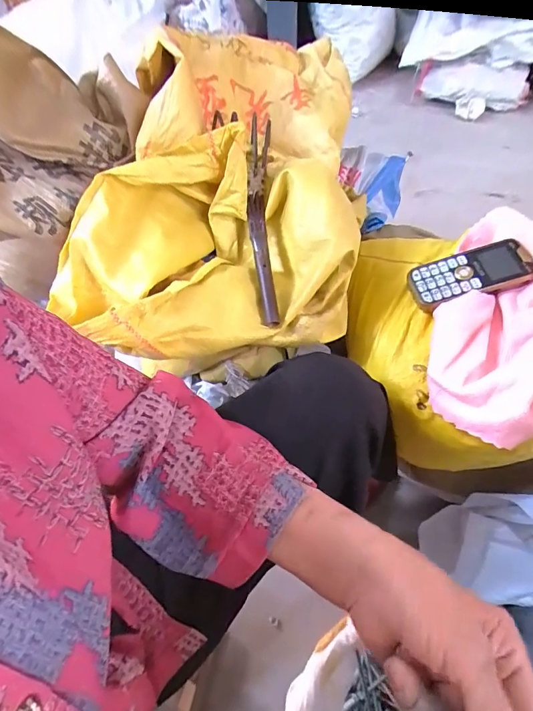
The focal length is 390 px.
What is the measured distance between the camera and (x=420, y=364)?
422mm

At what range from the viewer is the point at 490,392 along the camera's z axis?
0.37 metres

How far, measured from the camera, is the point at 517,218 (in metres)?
0.45

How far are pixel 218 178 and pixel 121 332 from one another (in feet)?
0.72

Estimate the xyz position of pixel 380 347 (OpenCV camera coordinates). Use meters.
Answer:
(0.137, -0.009, 0.463)

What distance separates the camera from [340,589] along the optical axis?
0.25 m

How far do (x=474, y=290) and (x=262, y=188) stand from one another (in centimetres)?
27.1

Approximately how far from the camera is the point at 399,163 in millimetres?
748

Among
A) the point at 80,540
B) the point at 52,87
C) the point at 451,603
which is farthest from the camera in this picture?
the point at 52,87

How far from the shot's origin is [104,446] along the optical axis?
11.18 inches

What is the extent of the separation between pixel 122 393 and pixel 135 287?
150 mm

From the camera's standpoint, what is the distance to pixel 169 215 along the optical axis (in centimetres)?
45.1

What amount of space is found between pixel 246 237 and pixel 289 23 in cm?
91.7

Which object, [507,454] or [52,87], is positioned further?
[52,87]

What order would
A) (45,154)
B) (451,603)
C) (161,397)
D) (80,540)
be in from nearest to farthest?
(451,603), (80,540), (161,397), (45,154)

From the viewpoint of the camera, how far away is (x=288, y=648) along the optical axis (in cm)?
63.1

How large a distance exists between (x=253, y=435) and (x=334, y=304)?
0.19 metres

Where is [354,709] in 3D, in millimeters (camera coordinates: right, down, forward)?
(120, 484, 526)

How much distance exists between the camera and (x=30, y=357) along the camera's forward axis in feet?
0.71

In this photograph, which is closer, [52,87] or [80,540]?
[80,540]

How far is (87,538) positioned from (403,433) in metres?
0.35

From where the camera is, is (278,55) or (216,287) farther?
(278,55)

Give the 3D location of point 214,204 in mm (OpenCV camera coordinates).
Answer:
(-62, -179, 459)
